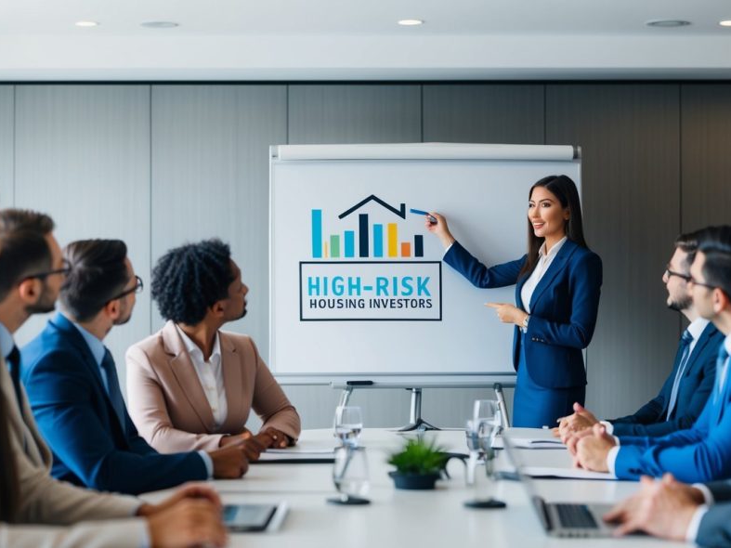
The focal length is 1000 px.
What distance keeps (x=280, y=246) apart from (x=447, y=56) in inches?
61.5

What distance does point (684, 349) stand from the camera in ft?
12.0

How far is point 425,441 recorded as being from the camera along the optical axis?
9.17 feet

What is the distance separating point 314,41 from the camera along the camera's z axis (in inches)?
232

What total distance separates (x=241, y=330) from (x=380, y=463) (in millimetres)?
3581

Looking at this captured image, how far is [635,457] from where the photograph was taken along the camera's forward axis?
8.48ft

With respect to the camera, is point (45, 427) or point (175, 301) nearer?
point (45, 427)

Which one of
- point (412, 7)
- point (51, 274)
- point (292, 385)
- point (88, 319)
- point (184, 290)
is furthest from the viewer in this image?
point (292, 385)

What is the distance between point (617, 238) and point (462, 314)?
1534 mm

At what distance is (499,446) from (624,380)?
342cm

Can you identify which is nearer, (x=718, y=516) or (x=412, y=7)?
(x=718, y=516)

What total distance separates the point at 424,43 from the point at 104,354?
141 inches

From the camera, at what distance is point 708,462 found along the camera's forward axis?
246 centimetres

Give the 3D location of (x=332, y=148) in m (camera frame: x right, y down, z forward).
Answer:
(-0.18, -0.68, 5.44)

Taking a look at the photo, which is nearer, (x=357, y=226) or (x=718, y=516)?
(x=718, y=516)

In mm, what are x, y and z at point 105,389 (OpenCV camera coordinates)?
(-709, 316, 2760)

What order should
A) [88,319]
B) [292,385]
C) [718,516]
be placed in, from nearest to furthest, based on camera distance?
[718,516] → [88,319] → [292,385]

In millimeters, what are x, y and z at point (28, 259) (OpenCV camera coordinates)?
(-777, -33, 2336)

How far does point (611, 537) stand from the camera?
193 centimetres

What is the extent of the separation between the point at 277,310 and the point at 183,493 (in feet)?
10.8

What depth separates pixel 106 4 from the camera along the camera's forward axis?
5.21m

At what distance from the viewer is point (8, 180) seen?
642 cm

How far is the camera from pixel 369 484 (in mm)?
2362
